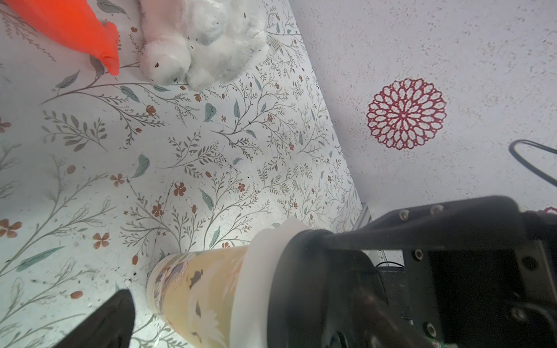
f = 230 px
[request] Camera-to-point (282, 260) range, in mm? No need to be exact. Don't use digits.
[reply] one hundred thirteen millimetres
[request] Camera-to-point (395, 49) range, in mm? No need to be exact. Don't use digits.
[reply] six hundred eleven millimetres
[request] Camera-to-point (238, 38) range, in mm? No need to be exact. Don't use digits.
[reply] two hundred fifty-nine millimetres
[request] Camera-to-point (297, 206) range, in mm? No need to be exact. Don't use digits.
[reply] four hundred seventy-two millimetres
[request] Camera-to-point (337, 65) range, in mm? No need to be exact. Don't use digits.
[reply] six hundred eighty-seven millimetres
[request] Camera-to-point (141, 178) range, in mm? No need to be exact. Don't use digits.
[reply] two hundred thirty-six millimetres
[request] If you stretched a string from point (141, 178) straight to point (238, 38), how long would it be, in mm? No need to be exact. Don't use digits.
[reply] one hundred eighty-four millimetres
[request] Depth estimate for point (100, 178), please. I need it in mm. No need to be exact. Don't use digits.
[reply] two hundred four millimetres
